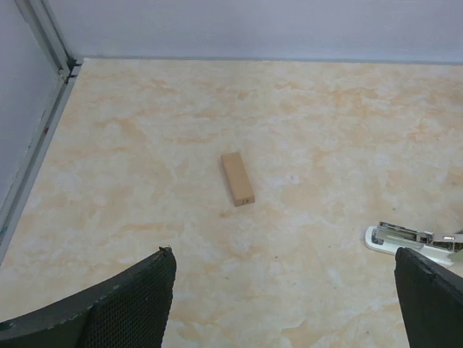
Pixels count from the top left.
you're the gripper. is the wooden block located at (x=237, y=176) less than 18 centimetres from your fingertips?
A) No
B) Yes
A
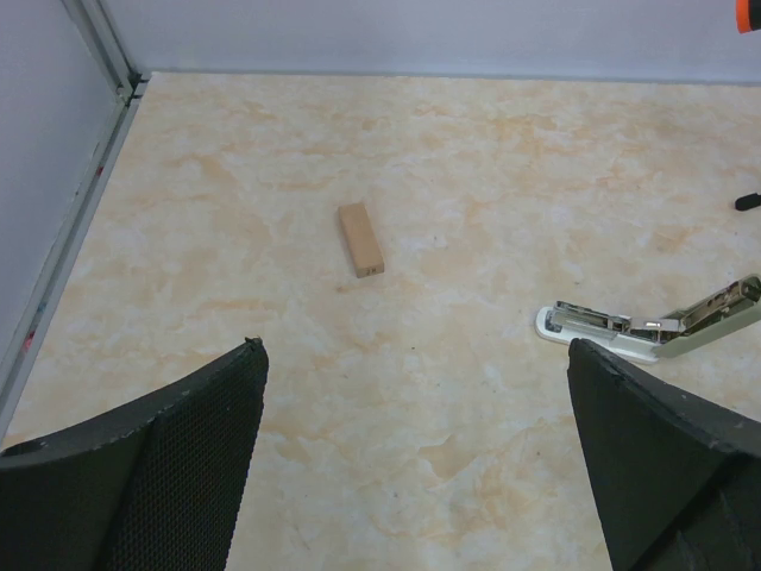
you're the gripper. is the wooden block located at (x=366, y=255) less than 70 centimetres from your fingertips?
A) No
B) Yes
B
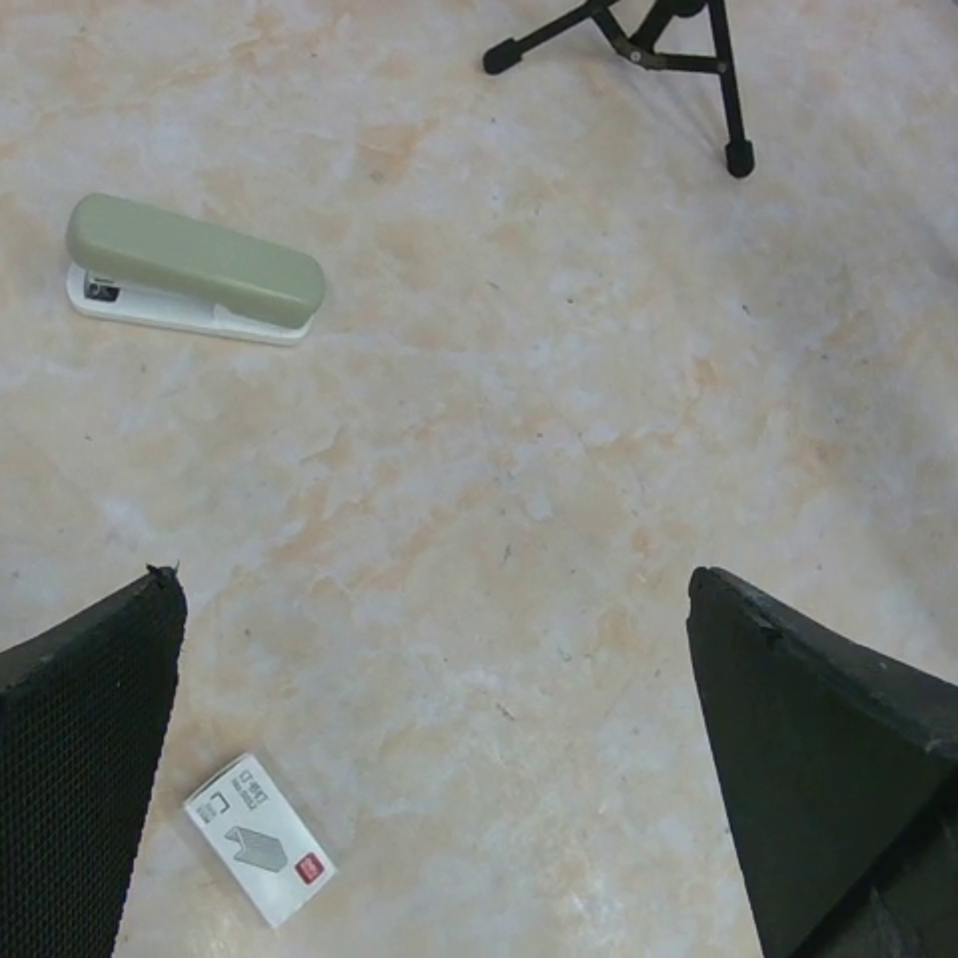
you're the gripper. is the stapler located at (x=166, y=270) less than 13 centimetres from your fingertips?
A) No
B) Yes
A
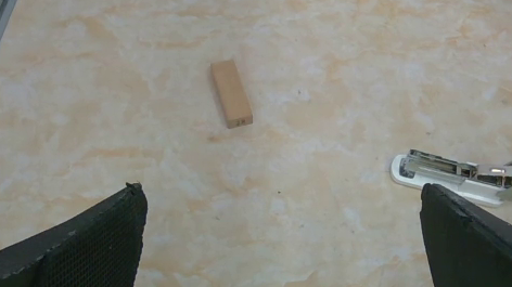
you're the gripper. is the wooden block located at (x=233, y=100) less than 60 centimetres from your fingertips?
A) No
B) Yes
B
